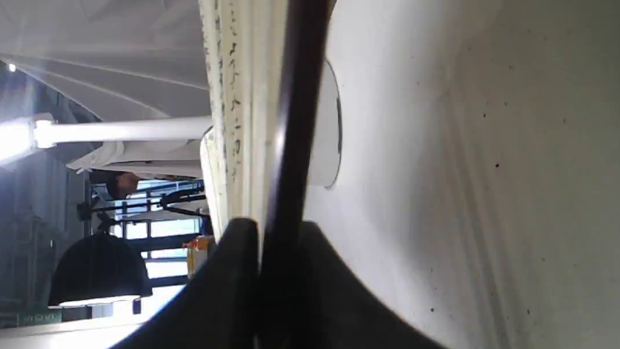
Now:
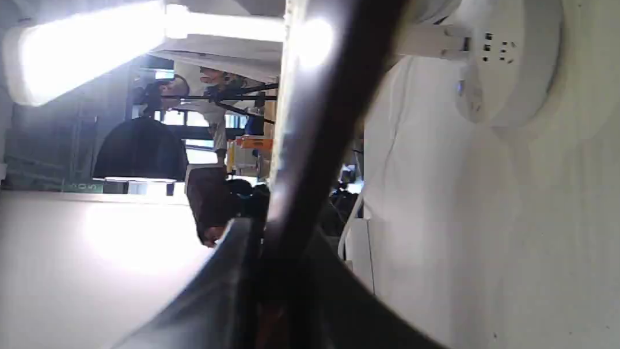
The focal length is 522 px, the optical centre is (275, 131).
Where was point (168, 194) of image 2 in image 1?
[136, 312]
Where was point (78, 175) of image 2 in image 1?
[36, 307]
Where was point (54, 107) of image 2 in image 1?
[5, 236]
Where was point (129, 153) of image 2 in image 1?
[85, 274]
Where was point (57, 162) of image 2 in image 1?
[13, 295]
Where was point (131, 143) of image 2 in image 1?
[86, 263]
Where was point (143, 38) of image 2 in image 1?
[6, 150]
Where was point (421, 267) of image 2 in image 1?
hidden
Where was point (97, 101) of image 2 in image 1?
[52, 225]
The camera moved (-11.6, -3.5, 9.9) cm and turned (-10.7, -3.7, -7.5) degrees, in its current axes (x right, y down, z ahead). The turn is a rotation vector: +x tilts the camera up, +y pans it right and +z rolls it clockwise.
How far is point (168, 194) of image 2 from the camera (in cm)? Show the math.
Match in image 1: (136, 312)
Lens distortion: small
Without the rotation = (136, 312) rotated by (10.7, 3.7, 7.5) degrees = (162, 191)
Disparity in x = 162 - 168 = -6 px, too small to triangulate
Depth: about 467.8 cm
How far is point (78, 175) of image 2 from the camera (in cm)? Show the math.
Match in image 1: (36, 307)
Lens distortion: small
Without the rotation = (36, 307) rotated by (10.7, 3.7, 7.5) degrees = (70, 173)
Disparity in x = 70 - 78 = -8 px, too small to triangulate
Depth: about 536.0 cm
